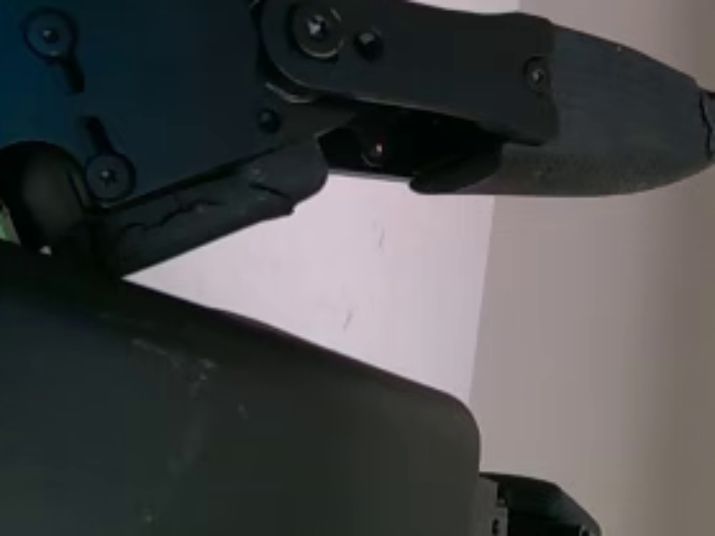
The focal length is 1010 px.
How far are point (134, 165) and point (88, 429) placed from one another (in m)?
0.03

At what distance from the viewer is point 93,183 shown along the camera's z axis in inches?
3.18

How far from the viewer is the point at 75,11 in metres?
0.08

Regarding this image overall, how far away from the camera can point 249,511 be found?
0.243ft

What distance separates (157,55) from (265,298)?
34.3 cm

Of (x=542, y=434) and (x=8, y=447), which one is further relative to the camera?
(x=542, y=434)

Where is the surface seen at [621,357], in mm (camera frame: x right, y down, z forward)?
(169, 57, 650)

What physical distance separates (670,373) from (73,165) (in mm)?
606

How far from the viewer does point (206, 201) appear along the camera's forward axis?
3.48 inches

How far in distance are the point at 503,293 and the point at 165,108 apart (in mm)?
602

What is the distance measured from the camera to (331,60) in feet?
0.29

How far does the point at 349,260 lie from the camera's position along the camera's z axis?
0.49 m

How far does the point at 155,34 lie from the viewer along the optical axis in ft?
0.27

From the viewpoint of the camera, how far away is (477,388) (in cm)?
67.1

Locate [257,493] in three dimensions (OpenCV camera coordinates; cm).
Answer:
(-0.7, 1.6, 7.5)

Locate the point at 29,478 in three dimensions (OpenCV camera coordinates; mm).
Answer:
(-19, 12, 62)

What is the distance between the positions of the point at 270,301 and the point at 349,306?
7.7 centimetres

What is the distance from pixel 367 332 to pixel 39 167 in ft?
1.46

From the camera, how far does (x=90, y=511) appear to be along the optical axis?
6.5 centimetres
